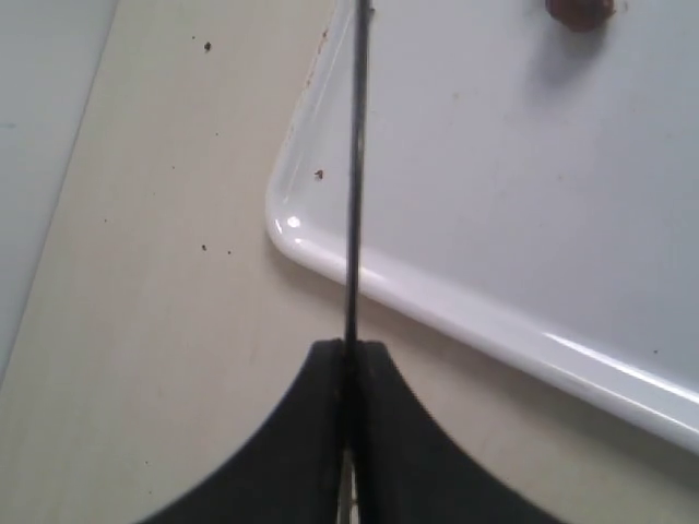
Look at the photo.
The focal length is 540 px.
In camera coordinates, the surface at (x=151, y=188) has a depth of 33 centimetres.
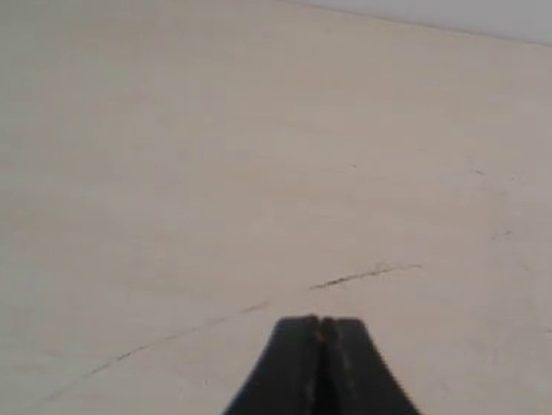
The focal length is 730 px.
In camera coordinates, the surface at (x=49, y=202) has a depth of 41 centimetres.
